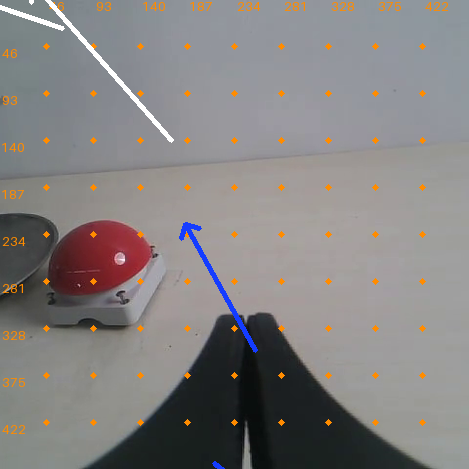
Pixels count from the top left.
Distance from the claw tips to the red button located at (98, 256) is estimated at 0.318 metres.
